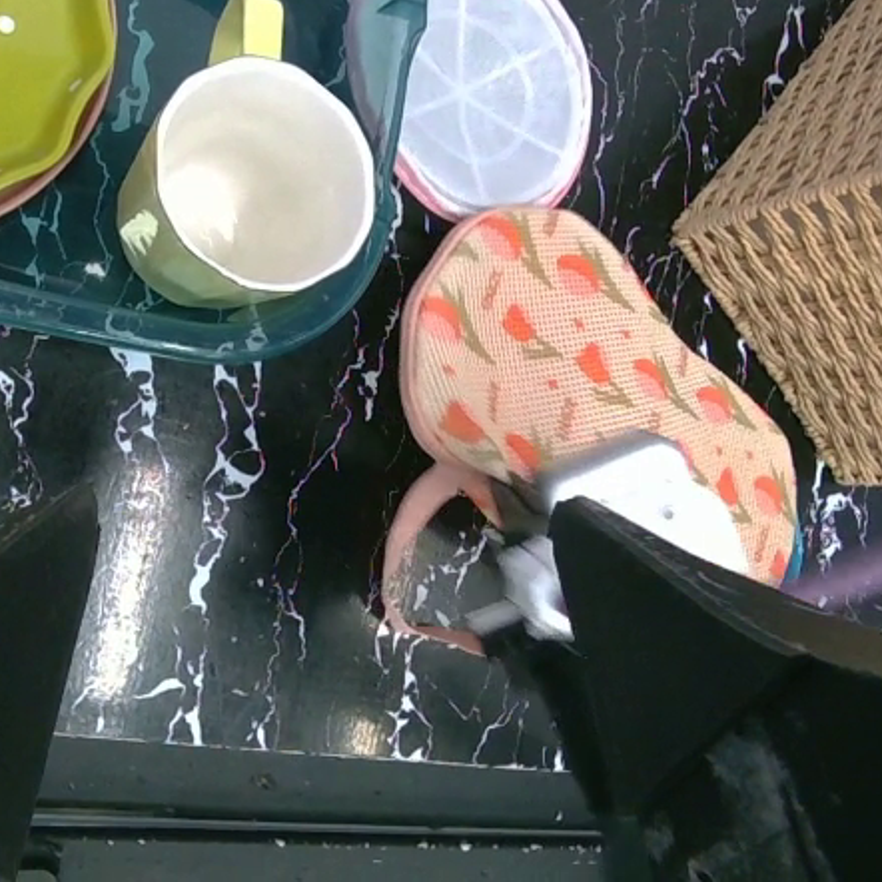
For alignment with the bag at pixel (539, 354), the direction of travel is right.
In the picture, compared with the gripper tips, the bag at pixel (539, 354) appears higher.
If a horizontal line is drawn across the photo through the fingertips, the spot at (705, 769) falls below it.
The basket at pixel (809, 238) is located 42.0 cm from the end effector's fingertips.
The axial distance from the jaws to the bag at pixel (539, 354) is 20.5 cm.
